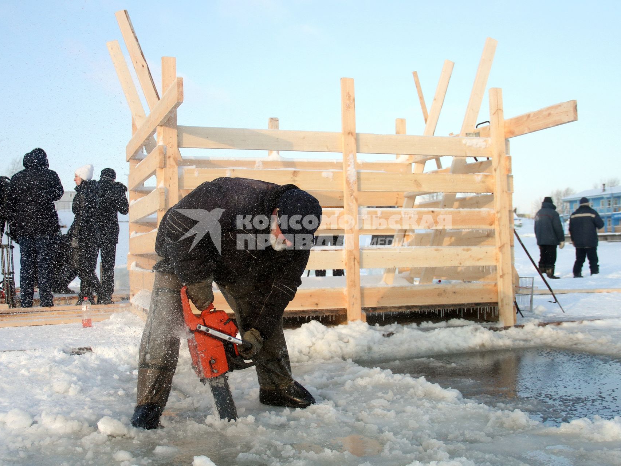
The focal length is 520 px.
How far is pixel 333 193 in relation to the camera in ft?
17.9

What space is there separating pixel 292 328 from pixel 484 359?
1.95 meters

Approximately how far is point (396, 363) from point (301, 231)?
7.00 ft

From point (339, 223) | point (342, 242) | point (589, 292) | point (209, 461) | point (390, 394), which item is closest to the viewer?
point (209, 461)

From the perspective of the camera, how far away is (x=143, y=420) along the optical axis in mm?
2701

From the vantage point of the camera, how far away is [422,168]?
706cm

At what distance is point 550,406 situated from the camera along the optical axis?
310 centimetres

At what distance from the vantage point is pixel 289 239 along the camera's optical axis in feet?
8.54

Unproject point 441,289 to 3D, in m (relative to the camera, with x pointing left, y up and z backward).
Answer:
(-1.39, -0.59, -5.47)

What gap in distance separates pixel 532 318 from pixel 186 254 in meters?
4.61

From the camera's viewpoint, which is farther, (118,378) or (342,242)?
(342,242)

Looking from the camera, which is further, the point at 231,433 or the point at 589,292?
the point at 589,292

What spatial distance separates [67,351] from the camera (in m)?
4.06

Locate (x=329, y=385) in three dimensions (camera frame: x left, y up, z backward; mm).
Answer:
(-133, -1051, -3556)

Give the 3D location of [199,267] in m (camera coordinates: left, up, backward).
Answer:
(0.58, -0.18, -2.69)

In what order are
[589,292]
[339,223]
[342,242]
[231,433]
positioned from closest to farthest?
[231,433] → [339,223] → [589,292] → [342,242]

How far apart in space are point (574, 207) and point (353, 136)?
59.6 metres

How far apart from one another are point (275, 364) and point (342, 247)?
2373 mm

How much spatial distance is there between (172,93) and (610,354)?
4.26 meters

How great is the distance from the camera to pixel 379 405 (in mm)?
3052

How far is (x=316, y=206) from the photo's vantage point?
253 cm

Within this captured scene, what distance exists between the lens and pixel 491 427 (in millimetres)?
2695

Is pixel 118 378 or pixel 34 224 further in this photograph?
pixel 34 224
